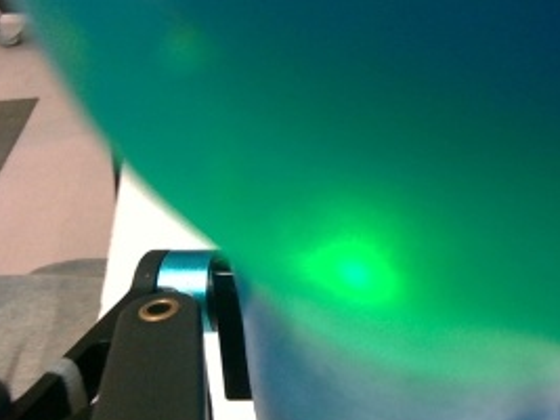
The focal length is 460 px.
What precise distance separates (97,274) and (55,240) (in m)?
0.893

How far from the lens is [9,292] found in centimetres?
34.7

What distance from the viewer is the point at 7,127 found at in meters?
1.516

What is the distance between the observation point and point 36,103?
159.1 centimetres

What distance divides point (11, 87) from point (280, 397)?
1.900 meters

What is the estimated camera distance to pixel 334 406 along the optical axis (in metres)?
0.071

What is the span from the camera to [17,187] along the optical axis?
1310 millimetres

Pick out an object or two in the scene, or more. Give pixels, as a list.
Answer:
- bottle [437,106]

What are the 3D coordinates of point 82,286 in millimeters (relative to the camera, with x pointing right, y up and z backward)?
(-140, -55, -347)

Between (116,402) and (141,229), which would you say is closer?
(116,402)

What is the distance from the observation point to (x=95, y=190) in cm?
127.2

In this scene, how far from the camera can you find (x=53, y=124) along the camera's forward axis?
1.503m

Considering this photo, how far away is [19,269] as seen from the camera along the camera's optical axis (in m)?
1.105

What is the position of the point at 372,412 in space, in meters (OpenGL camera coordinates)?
(0.014, -0.030, -0.068)

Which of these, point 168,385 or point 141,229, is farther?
point 141,229

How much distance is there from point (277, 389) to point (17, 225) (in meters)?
1.296
